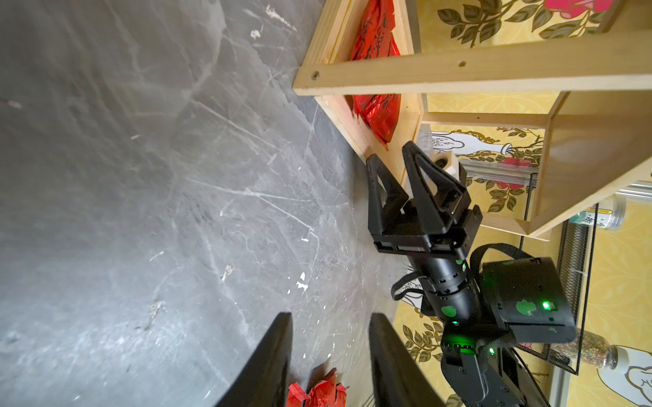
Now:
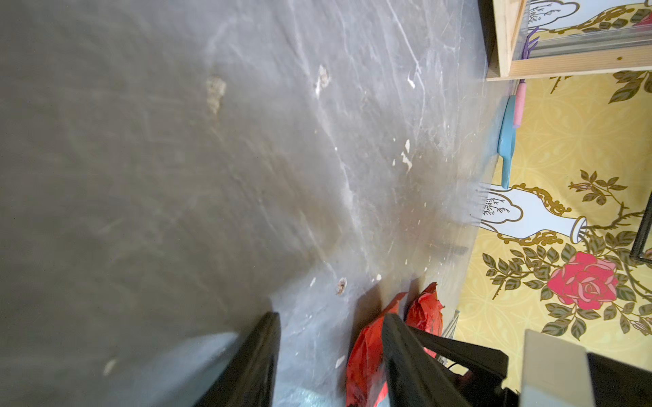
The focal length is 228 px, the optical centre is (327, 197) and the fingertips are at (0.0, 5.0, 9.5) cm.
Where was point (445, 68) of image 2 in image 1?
[339, 217]
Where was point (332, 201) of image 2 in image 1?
[230, 335]
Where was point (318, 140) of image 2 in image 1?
[221, 304]
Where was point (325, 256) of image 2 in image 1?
[221, 372]
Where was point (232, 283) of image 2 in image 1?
out of view
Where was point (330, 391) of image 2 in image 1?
out of view
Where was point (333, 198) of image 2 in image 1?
[231, 333]
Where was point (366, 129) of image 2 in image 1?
[262, 282]
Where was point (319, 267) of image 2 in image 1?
[214, 381]
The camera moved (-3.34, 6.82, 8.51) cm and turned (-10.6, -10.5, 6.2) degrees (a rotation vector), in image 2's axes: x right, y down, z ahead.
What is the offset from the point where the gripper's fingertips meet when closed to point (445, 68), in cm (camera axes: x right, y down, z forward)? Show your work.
Same point in image 1: (339, 217)
Lens distortion: small, but non-square pixels can throw off triangulation
Estimated depth ~ 19.2 cm
Right of the camera ~ 10.0 cm
Down from the camera ~ -10.2 cm
Offset = (right, down, depth) - fingertips = (10.0, -10.2, 19.2) - (0.0, 5.0, 9.5) = (10.0, -15.2, 9.7) cm
Would closing now pinch that exact spot? no
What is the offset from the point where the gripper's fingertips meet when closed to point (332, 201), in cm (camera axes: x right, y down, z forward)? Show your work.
Same point in image 1: (230, 335)
Lens distortion: small, but non-square pixels can throw off triangulation
Estimated depth ~ 11.4 cm
Right of the camera = (x - centre x) * depth / focal length = (332 - 327) * 11.4 / 228 = 0.2 cm
Down from the camera = (y - centre y) * depth / focal length = (201 - 197) * 11.4 / 228 = 0.2 cm
Offset = (right, down, depth) - fingertips = (0.2, 0.2, 11.4) - (0.0, 5.0, 9.5) = (0.2, -4.8, 1.9) cm
Would closing now pinch that exact spot? no
